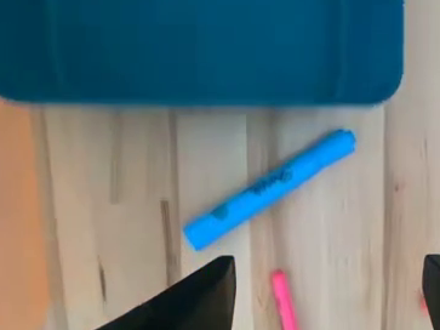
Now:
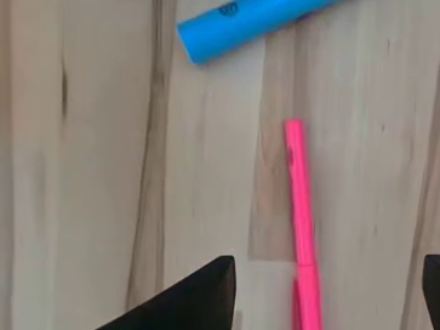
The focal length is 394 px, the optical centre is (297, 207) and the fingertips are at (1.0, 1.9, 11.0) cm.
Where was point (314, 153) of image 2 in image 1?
[296, 291]
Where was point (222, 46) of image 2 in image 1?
[218, 238]
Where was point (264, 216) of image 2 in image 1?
out of view
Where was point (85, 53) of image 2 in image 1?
[115, 251]
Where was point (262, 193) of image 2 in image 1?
[260, 329]
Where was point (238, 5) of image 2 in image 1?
[227, 210]
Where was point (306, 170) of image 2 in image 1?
[291, 305]
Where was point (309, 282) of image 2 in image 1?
out of view
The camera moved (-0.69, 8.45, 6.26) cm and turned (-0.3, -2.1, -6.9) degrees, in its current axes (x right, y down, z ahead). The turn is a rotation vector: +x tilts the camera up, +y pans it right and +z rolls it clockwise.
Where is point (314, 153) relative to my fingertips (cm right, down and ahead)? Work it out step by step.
In image 1: (296, 291)
Lens distortion: small
With the camera's turn undone = (296, 291) rotated by (0.3, 2.1, 6.9) degrees = (300, 289)
Disparity in y = 289 - 153 = 136 px
Pixels from centre = 289 - 207 = 82 px
Depth = (focal length * move down - pixels from centre * move ahead) / disparity = (394 * 8.45 - 82 * 6.26) / 136 = (3329.3 - 513.32) / 136 = 2815.98 / 136 = 20.7 cm
Right of the camera = (x - centre x) * depth / focal length = (314 - 297) * 20.7 / 394 = 0.9 cm
Down from the camera = (y - centre y) * depth / focal length = (153 - 207) * 20.7 / 394 = -2.8 cm
From the fingertips = (right, down, depth) - fingertips = (0.9, -2.8, 20.7) - (1.0, 1.9, 11.0) = (-0.1, -4.7, 9.7) cm
Between the fingers? no
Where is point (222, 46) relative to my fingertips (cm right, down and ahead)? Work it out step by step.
In image 1: (218, 238)
Lens distortion: small
With the camera's turn undone = (218, 238) rotated by (0.3, 2.1, 6.9) degrees = (230, 227)
Disparity in y = 227 - 46 = 181 px
Pixels from centre = 227 - 207 = 20 px
Depth = (focal length * move down - pixels from centre * move ahead) / disparity = (394 * 8.45 - 20 * 6.26) / 181 = (3329.3 - 125.2) / 181 = 3204.1 / 181 = 17.7 cm
Right of the camera = (x - centre x) * depth / focal length = (222 - 297) * 17.7 / 394 = -3.4 cm
Down from the camera = (y - centre y) * depth / focal length = (46 - 207) * 17.7 / 394 = -7.2 cm
From the fingertips = (right, down, depth) - fingertips = (-3.4, -7.2, 17.7) - (1.0, 1.9, 11.0) = (-4.4, -9.1, 6.7) cm
Between the fingers? no
